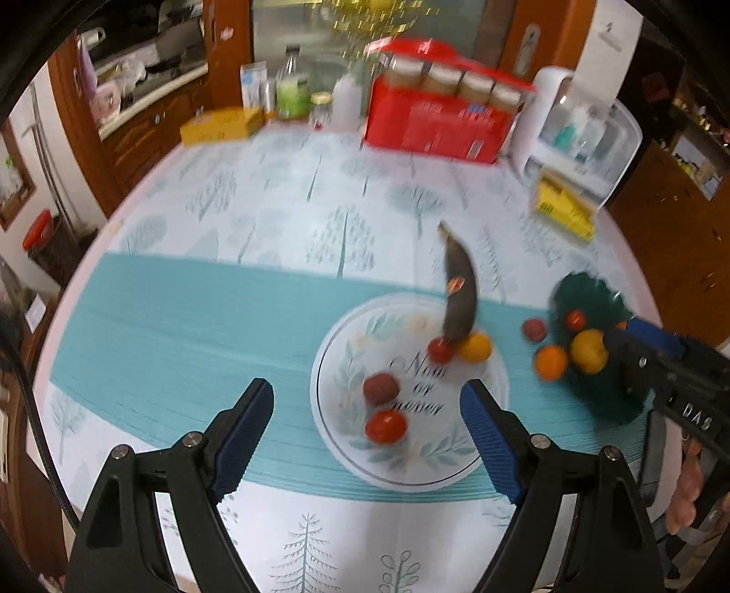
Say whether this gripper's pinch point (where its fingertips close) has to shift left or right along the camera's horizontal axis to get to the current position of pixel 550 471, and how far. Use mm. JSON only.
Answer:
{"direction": "right", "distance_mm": 52}

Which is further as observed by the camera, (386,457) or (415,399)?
(415,399)

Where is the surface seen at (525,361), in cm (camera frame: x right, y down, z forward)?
(18.7, 6.0, 28.1)

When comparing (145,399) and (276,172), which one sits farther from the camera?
(276,172)

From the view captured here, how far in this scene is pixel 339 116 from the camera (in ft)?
1.607

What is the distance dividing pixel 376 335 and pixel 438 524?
0.644 feet

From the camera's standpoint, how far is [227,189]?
1.262ft

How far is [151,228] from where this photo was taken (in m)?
0.332

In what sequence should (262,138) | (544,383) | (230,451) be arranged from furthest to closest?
(262,138), (544,383), (230,451)

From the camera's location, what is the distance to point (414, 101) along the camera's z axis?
37.3cm

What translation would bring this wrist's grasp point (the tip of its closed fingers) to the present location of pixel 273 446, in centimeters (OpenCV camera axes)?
(-7.9, 8.5, 8.5)

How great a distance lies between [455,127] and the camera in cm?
41.8

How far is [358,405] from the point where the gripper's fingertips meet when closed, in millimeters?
125

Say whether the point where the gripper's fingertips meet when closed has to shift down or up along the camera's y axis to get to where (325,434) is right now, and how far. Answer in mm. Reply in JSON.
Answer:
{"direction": "down", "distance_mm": 75}

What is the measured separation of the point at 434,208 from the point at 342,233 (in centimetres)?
15.4

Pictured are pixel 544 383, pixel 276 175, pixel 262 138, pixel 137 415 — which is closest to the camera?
pixel 137 415

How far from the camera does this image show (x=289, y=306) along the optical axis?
11.38 inches

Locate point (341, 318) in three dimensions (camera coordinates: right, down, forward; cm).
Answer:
(-2.2, 1.0, 28.7)

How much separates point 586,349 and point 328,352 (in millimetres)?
294

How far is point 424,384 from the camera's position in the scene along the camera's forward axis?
10.20 inches

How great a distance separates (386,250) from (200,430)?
0.290m

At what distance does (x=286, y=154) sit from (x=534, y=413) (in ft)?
1.807

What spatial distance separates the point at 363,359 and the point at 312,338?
5.4cm

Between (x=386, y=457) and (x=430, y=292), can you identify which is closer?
(x=386, y=457)

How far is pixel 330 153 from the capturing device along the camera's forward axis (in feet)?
1.501

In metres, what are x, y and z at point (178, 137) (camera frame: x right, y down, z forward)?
(-1.078, -0.996, 1.140)

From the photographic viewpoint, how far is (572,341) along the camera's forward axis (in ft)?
0.908
